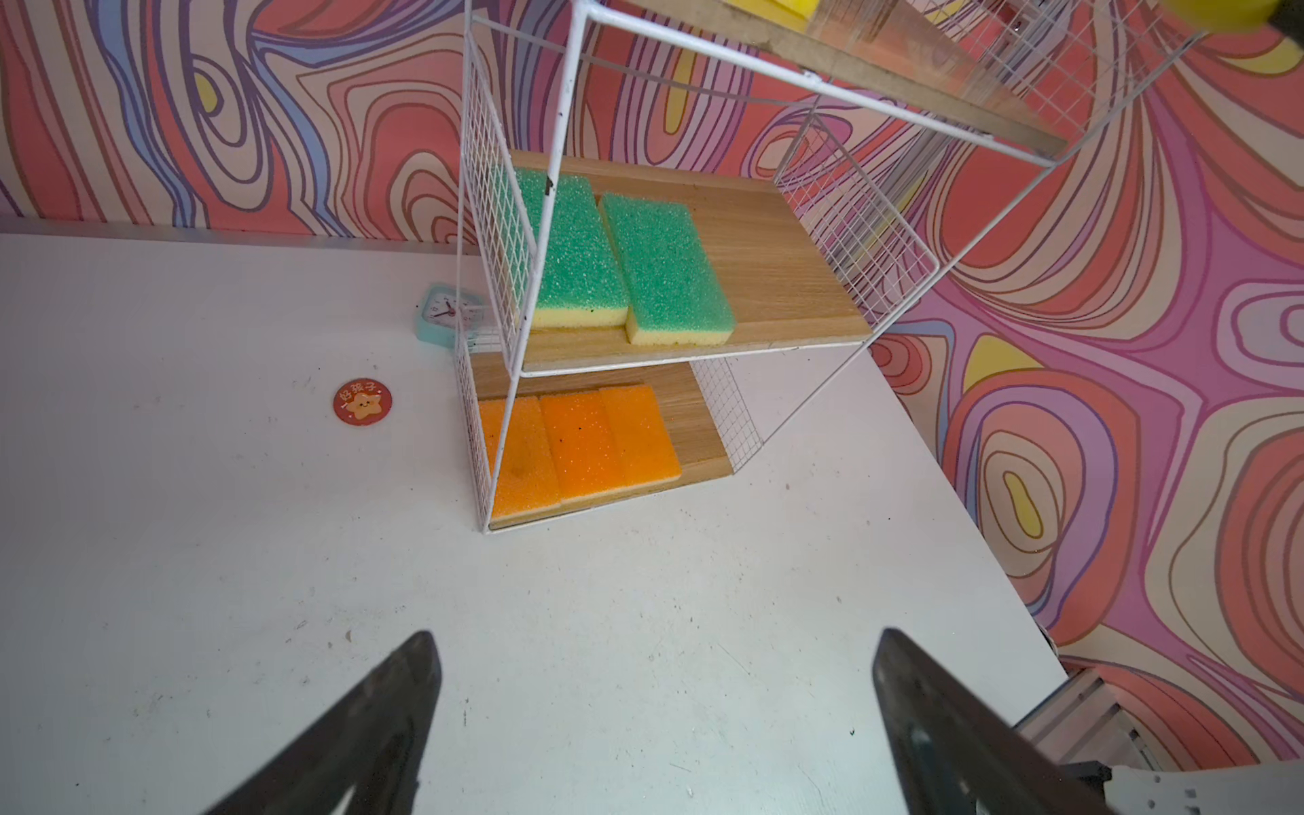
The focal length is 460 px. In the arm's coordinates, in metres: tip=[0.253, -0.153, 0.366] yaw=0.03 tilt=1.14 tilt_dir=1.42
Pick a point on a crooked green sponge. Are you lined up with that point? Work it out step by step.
Crooked green sponge: at (681, 312)
Where the gripper would land, going straight down: (485, 742)
Offset right in the image ≈ 0.051 m
Offset up in the image ≈ 0.197 m
Image right, in the arm's axes = (cos(yaw), sin(yaw)) = (cos(0.03), sin(0.03)) = (1.000, 0.030)
Image up, in the arm's axes = (-sin(yaw), cos(yaw)) = (-0.030, 1.000)
Move = offset right × image right + offset up × image up = 0.051 × (1.000, 0.030) + 0.197 × (-0.030, 1.000) = (0.045, 0.199) m
Target = tip + move = (0.253, -0.153) + (0.045, 0.199) = (0.298, 0.046) m
Length of the move = √(0.045² + 0.199²) = 0.204 m
Lined up (within 0.02 m)? 0.204 ≥ 0.02, so no
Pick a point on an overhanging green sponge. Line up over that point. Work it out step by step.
Overhanging green sponge: at (581, 290)
Where the gripper would land, going straight down: (485, 742)
Offset right in the image ≈ -0.012 m (as if seen from straight overhead; perspective puts the point's pixel right of the landing spot)
Offset up in the image ≈ 0.191 m
Image right, in the arm's axes = (cos(yaw), sin(yaw)) = (cos(0.03), sin(0.03)) = (1.000, 0.030)
Image up, in the arm's axes = (-sin(yaw), cos(yaw)) = (-0.030, 1.000)
Move = offset right × image right + offset up × image up = -0.012 × (1.000, 0.030) + 0.191 × (-0.030, 1.000) = (-0.018, 0.191) m
Target = tip + move = (0.253, -0.153) + (-0.018, 0.191) = (0.235, 0.038) m
Length of the move = √((-0.018)² + 0.191²) = 0.192 m
Already lined up (within 0.02 m)? 0.192 ≥ 0.02, so no
